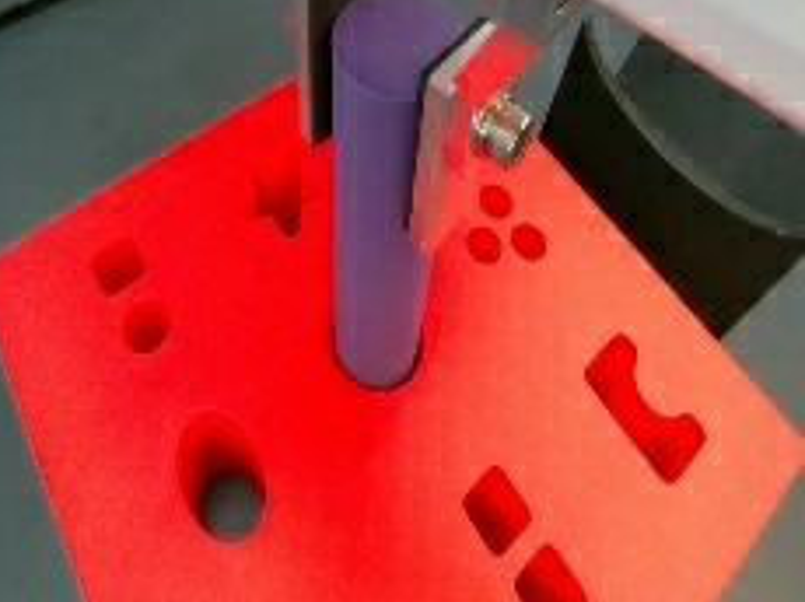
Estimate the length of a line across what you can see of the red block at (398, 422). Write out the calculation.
Physical size ≈ 23.9 cm
Endpoints: (65, 541), (691, 318)
Size in the image = sqrt((691 - 65)^2 + (541 - 318)^2) = 665 px
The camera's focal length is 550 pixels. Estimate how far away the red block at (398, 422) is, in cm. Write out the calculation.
Depth = focal length * physical size / size in the image = 550 * 23.9 / 665 = 19.8 cm
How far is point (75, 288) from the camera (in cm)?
20.8
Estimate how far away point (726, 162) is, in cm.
30.6
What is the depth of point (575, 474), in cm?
19.1
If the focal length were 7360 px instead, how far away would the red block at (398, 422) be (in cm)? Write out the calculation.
Depth = focal length * physical size / size in the image = 7360 * 23.9 / 665 = 264.5 cm
